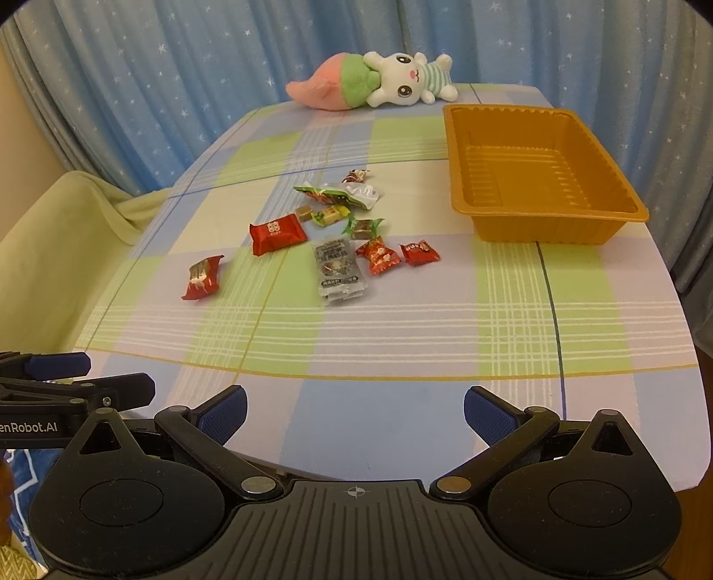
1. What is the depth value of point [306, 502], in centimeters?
5.2
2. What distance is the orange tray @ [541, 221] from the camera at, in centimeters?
28.1
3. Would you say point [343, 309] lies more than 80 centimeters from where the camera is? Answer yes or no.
no
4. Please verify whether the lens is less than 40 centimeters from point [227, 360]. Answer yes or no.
yes
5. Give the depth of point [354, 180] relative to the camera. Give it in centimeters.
43.7
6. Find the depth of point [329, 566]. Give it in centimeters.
3.8
